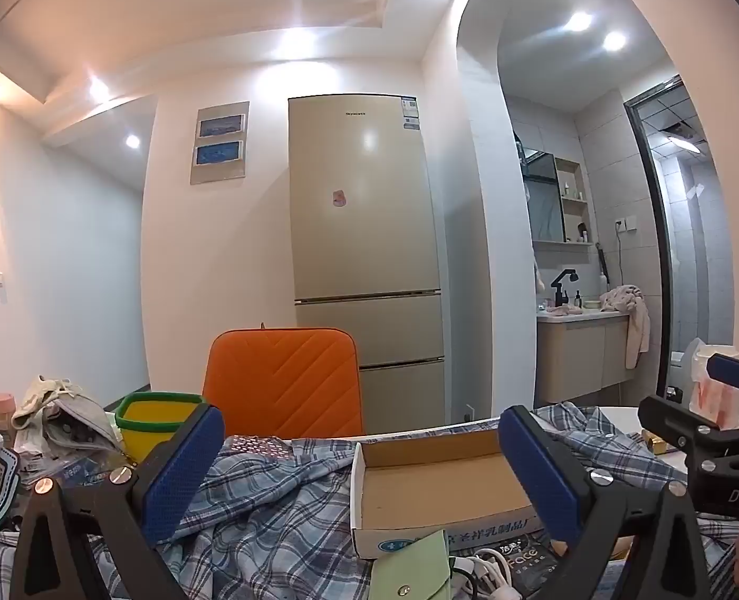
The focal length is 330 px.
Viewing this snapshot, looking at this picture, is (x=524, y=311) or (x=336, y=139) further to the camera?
(x=524, y=311)

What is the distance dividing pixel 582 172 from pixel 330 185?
6.067 ft

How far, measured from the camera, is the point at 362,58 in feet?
5.313

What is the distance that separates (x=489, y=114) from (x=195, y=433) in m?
1.622

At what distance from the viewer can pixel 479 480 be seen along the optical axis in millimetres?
332

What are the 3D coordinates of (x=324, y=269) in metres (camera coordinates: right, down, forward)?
(-0.153, -0.103, 1.089)

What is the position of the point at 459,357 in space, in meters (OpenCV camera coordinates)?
(0.460, 0.293, 1.601)

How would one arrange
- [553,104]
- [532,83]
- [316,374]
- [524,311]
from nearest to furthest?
[316,374] < [524,311] < [532,83] < [553,104]

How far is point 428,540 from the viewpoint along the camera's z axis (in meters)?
0.202

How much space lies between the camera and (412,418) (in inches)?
44.40

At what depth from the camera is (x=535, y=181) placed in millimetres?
1750

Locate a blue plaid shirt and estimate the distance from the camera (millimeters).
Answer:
[266, 530], 256 millimeters

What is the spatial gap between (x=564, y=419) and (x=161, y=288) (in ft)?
5.825

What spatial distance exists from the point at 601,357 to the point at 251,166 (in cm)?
208.4

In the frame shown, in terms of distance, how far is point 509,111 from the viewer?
1.767 meters

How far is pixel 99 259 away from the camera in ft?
7.473

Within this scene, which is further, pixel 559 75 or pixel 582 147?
pixel 582 147

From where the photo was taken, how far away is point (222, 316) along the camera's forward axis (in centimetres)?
151.7

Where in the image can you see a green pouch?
[409, 588]
